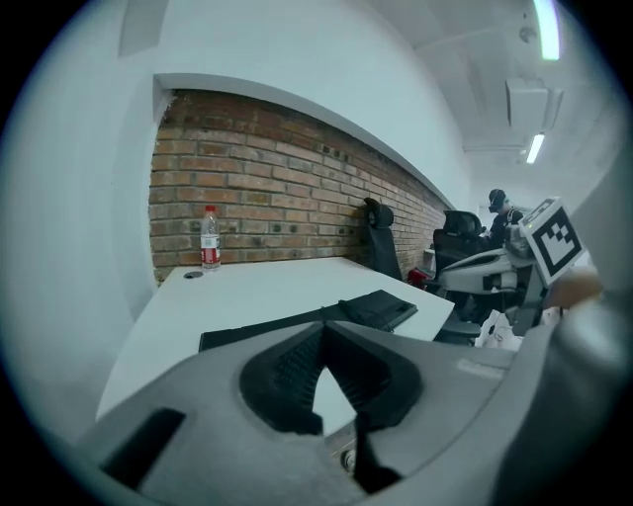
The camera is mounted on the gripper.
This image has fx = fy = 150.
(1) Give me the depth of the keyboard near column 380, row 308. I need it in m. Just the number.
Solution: 0.319
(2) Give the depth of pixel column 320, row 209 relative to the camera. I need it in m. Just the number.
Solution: 0.725
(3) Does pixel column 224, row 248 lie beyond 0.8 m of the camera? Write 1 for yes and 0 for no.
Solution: 0
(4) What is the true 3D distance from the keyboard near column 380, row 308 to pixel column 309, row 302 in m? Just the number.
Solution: 0.172
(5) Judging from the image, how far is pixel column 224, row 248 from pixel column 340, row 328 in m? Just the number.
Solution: 0.586
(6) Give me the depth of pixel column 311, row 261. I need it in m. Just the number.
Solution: 0.710
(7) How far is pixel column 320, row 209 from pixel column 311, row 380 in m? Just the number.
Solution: 0.707
